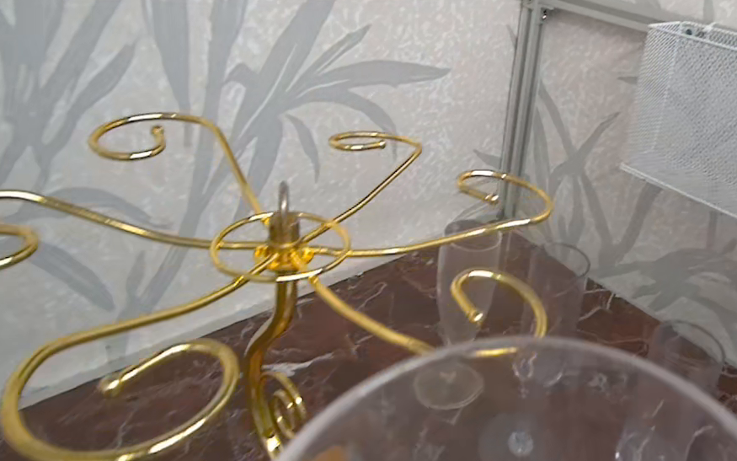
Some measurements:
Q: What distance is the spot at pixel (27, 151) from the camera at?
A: Approx. 60.5cm.
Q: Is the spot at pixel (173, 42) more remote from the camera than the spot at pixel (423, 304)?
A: No.
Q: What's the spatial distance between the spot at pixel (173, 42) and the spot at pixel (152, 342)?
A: Approx. 31.6cm.
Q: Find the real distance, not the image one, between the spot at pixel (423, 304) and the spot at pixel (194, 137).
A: Approx. 32.8cm.
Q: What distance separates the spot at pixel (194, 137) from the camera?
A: Approx. 67.8cm.
